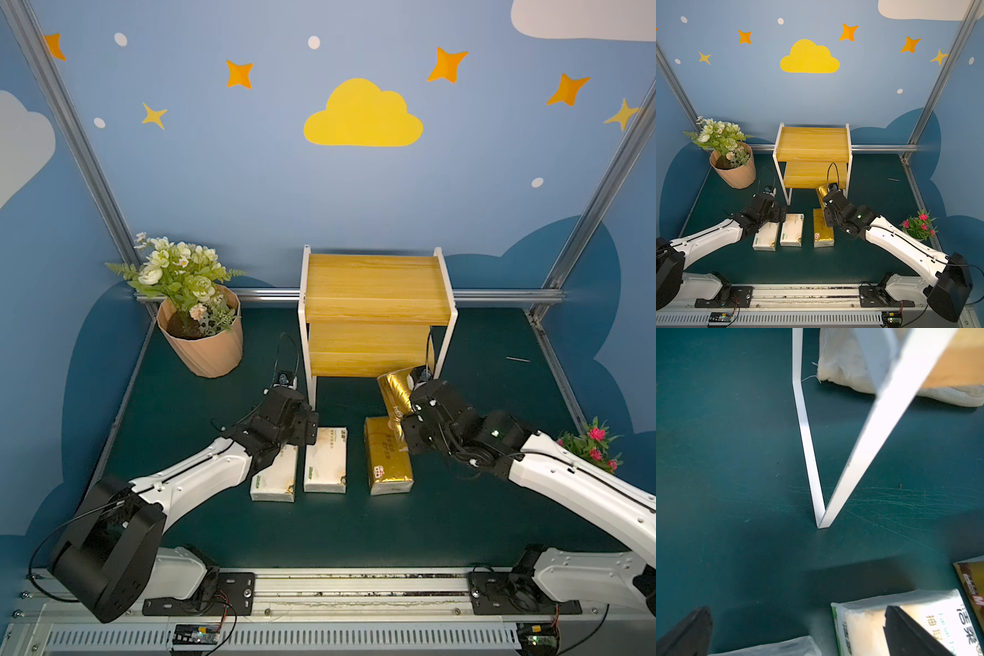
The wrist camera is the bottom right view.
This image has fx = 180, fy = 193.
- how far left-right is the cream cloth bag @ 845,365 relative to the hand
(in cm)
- 6.1 cm right
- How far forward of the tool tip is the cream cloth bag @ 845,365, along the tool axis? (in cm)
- 22.5 cm
